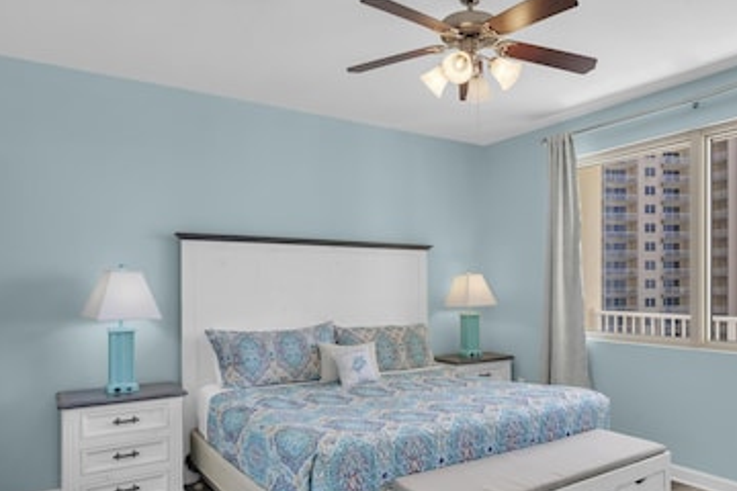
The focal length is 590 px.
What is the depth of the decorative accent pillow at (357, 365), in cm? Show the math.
Endpoints: (335, 344), (347, 388)
Physical span ≈ 29.7 cm
Apparent span = √((347 - 335)² + (388 - 344)²) = 46 px
Distance = focal length × physical span / apparent span = 590 × 29.7 / 46 = 380.9 cm
